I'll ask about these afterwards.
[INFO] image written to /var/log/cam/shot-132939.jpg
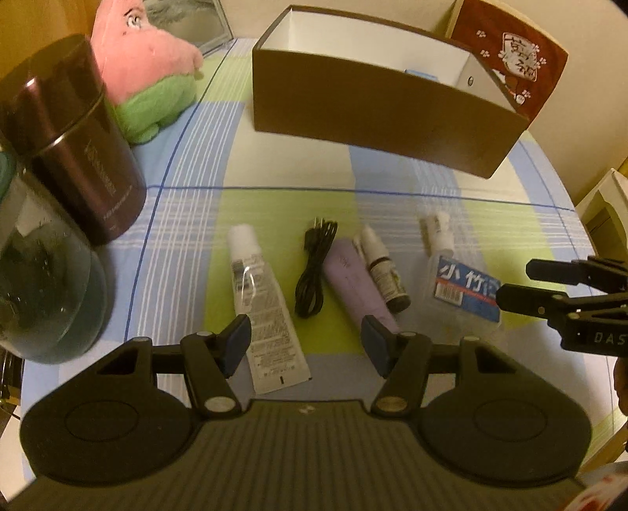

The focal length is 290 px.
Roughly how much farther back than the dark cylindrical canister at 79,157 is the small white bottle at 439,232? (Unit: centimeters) 10.6 centimeters
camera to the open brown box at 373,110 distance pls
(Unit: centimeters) 30.3 centimeters
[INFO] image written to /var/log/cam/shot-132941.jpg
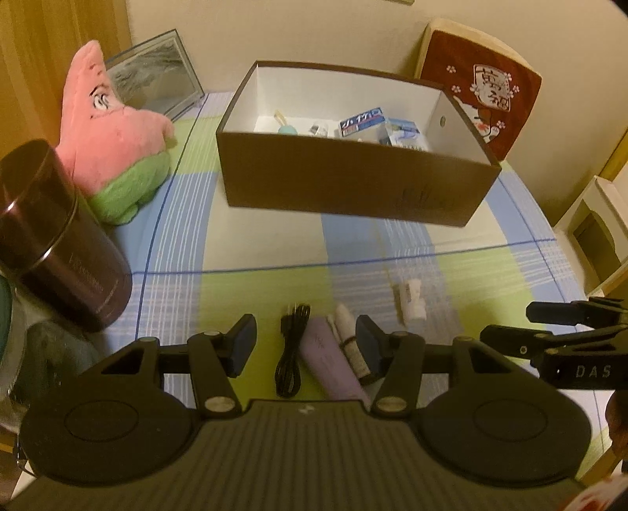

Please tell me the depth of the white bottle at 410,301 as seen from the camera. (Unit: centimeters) 29.3 centimeters
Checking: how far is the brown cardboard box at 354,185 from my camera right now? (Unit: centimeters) 33.6 centimeters
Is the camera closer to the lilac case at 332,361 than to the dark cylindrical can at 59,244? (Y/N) N
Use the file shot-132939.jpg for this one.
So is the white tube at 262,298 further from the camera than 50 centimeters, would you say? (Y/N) N
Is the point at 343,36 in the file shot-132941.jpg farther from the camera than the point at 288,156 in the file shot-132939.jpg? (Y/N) Y
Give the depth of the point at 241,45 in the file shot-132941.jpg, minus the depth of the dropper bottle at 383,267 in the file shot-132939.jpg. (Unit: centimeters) 24.4 centimeters
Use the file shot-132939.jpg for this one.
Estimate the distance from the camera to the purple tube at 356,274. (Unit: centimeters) 24.7 centimeters
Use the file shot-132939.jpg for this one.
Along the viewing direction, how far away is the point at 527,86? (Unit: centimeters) 37.7 centimeters
